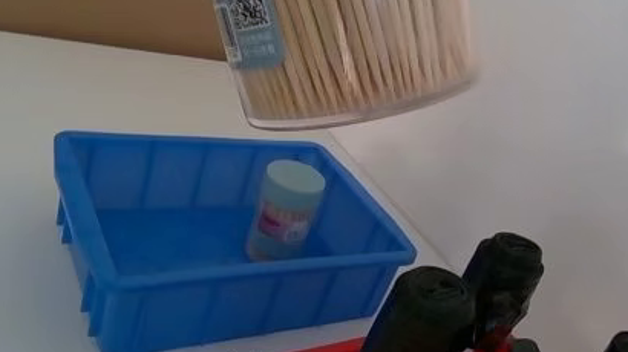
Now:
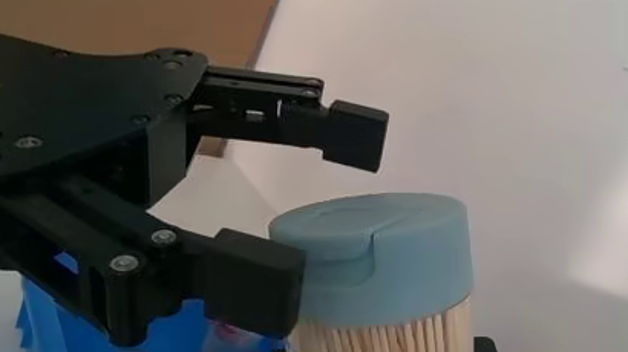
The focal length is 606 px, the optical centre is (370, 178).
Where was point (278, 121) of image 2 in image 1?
moved
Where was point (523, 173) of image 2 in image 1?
[583, 43]
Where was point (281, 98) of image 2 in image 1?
moved
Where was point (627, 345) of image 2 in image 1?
out of view
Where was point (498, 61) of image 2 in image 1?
out of view
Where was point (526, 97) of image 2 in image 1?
out of view
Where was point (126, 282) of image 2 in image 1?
moved
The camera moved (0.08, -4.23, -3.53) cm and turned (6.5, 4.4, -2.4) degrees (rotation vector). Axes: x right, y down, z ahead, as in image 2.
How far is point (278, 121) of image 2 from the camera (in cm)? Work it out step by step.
Same point in image 1: it moved, so can't triangulate
Estimated depth ≈ 19.3 cm
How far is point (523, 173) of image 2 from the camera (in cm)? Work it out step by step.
Same point in image 1: (583, 43)
Lens distortion: small
With the camera's turn undone = (583, 43) rotated by (-6.5, -4.4, 2.4) degrees = (533, 124)
Shift in y = 124 − 173 = -49 px
Pixels from centre = 124 − 178 = -54 px
Depth = (focal length × move down − pixels from centre × move ahead) / shift = (606 × (-4.23) − (-54) × (-3.53)) / (-49) = (-2563.38 − 190.62) / (-49) = -2754 / (-49) = 56.2 cm
